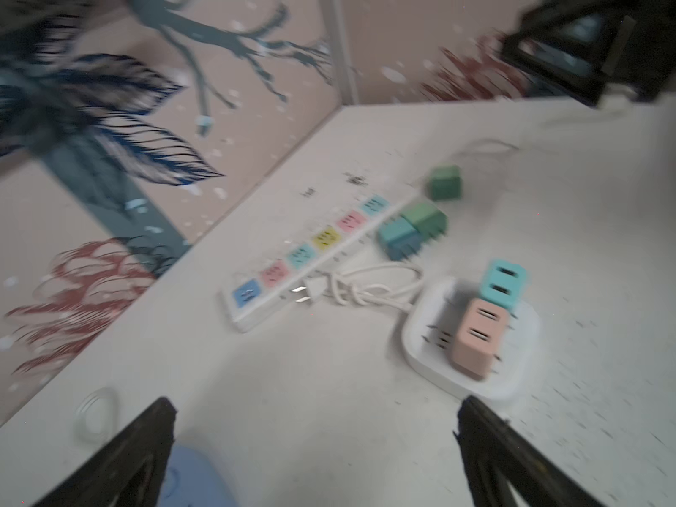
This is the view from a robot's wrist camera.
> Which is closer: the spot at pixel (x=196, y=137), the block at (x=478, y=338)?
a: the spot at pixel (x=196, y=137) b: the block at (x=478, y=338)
b
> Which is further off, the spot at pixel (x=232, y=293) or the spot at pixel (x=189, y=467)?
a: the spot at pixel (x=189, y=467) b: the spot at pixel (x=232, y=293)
b
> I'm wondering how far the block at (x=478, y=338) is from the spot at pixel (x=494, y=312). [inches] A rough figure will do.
1 inch.
